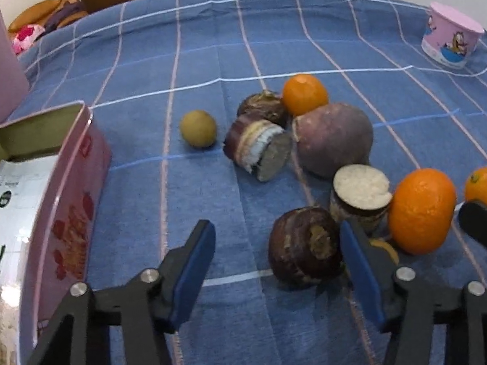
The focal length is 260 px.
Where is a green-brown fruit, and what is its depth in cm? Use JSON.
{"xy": [198, 125], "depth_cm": 16.7}
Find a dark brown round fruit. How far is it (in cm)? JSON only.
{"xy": [303, 253], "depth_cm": 10.4}
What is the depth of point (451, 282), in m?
0.113
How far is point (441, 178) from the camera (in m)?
0.117
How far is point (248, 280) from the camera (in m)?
0.118
